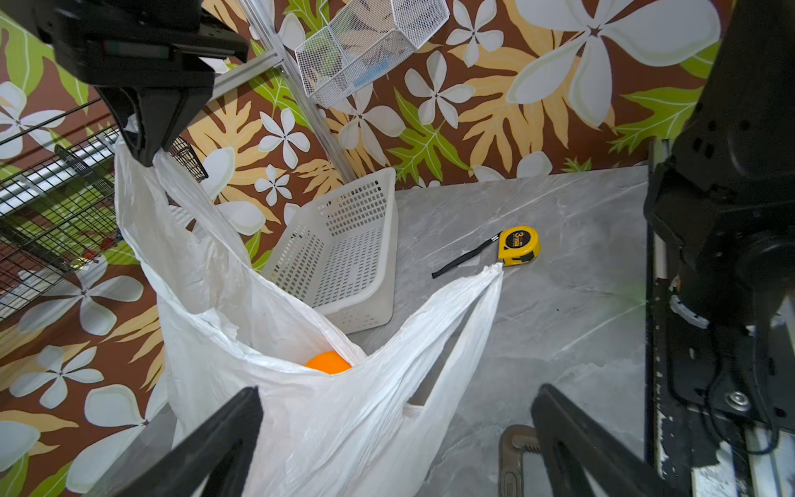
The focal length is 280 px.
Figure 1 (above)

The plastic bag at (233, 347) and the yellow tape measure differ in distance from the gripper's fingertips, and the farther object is the yellow tape measure.
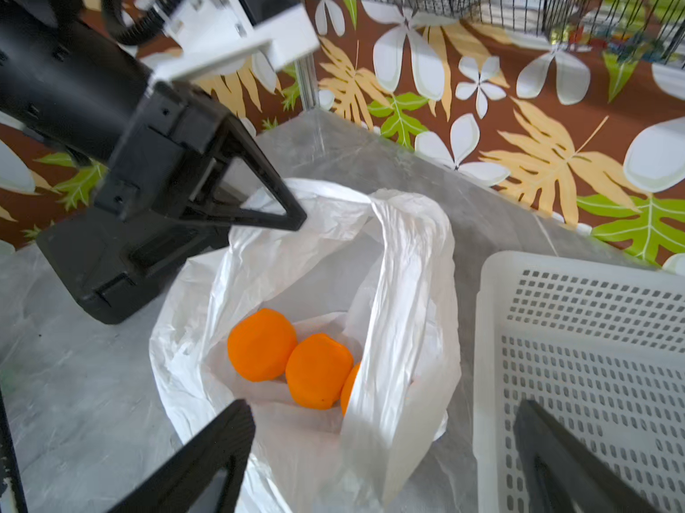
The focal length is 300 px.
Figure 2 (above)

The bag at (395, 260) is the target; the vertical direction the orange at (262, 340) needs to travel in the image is up.
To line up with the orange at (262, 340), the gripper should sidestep left.
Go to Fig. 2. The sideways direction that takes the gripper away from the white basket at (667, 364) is left.
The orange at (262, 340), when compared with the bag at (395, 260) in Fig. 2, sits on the left.
